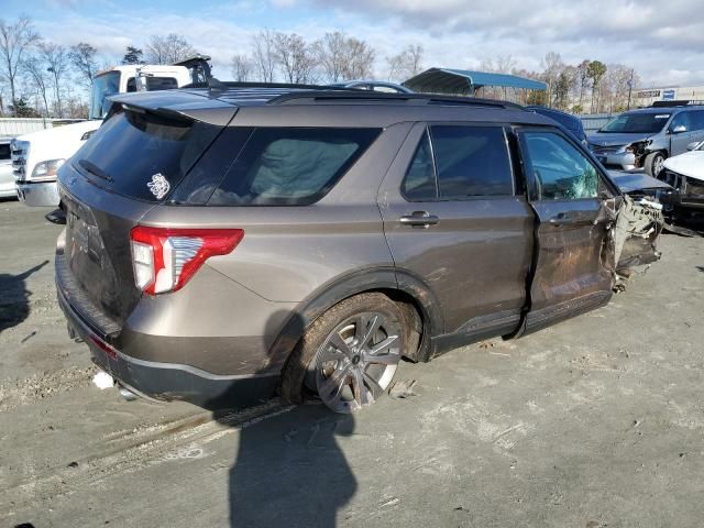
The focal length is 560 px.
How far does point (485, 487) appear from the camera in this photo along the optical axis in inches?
107

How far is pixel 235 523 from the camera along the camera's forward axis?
8.01 feet

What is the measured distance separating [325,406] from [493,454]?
1.01m

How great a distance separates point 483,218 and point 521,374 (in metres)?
1.21

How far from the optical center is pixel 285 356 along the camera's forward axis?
2.80 m

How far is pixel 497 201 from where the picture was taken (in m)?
3.54

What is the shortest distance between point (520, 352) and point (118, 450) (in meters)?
2.85

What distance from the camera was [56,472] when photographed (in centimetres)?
273

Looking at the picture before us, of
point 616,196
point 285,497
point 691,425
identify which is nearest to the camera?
point 285,497

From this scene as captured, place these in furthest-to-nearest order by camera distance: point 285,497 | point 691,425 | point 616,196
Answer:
point 616,196, point 691,425, point 285,497

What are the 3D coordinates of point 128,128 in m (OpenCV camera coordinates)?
(-1.21, -0.74, 3.03)

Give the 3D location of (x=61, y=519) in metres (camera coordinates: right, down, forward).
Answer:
(-1.27, 1.11, 2.43)

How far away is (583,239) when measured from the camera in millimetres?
4191

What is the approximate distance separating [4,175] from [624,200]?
37.7 feet

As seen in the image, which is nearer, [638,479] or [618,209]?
[638,479]

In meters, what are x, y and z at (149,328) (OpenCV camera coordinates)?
(-0.90, 0.29, 2.49)

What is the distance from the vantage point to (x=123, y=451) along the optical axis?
2.91 meters

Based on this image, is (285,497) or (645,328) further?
(645,328)

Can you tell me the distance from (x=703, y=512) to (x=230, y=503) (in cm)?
217

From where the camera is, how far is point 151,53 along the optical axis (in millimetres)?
33375

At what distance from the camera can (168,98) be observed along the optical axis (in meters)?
3.04

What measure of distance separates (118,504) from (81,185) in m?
1.62
